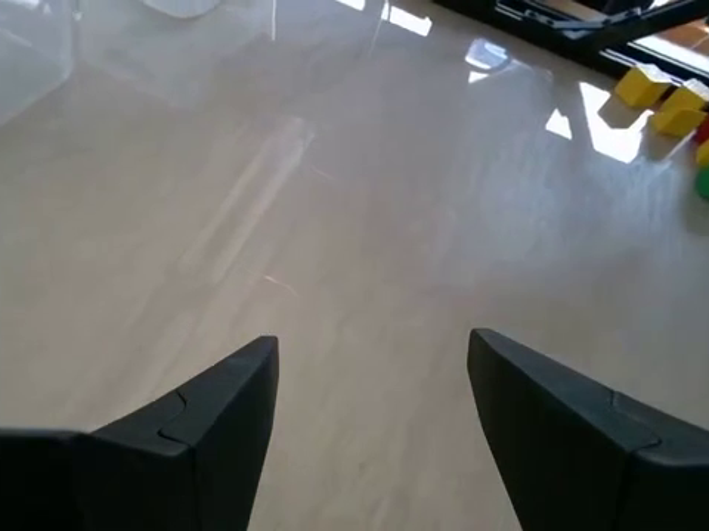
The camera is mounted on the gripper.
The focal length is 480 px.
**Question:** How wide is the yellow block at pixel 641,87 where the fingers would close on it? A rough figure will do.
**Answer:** 5 cm or so.

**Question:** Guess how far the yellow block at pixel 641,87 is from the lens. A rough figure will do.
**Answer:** It's roughly 48 cm from the lens.

